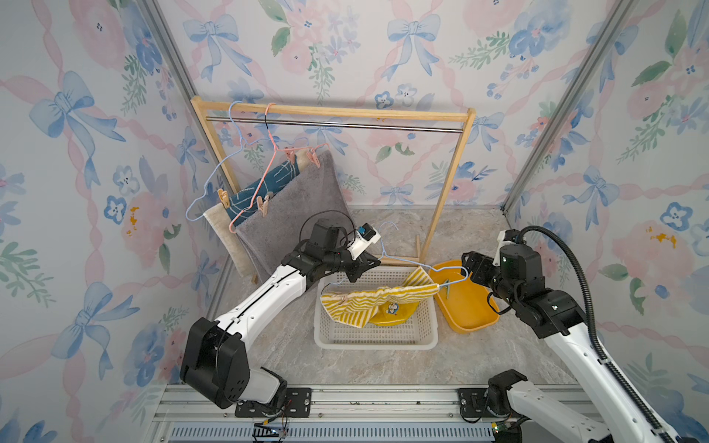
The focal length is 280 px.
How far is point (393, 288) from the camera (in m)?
0.714
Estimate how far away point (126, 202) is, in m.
0.627
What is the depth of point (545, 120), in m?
0.955
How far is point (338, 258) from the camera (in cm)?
68.1
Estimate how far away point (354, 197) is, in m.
1.235
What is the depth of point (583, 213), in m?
0.839
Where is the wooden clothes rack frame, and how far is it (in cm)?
(199, 105), 60.3 cm
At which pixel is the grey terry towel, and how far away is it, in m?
(315, 195), 0.850 m
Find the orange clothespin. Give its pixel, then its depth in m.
(223, 195), 0.666 m
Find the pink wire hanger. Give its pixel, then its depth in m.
(252, 206), 0.655 m
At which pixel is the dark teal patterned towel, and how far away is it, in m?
(242, 202), 0.731 m
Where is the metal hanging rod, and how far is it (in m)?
(218, 119), 0.632 m
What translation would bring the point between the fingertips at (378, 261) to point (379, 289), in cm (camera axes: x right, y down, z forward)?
-0.3, 6.7, -4.9
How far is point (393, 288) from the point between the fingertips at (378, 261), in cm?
9.4
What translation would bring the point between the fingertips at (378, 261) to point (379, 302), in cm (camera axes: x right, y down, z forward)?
0.1, 10.7, -3.0
